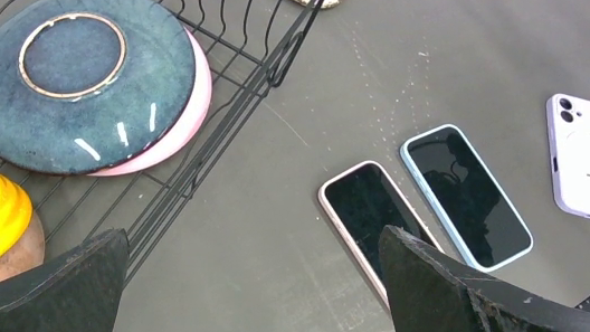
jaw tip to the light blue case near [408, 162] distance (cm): 35
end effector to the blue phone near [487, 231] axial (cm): 16
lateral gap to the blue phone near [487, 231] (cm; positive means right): +23
